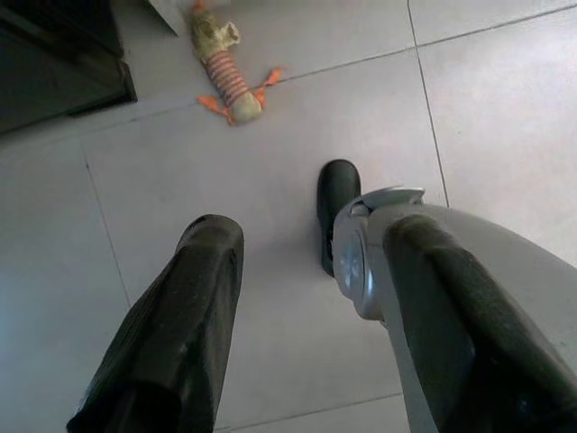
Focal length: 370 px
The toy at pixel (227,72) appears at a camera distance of 557 millimeters.
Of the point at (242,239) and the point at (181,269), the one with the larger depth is the point at (242,239).
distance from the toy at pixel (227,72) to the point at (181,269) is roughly 544 millimeters
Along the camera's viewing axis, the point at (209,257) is 74 millimeters out.
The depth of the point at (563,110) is 587 millimeters.
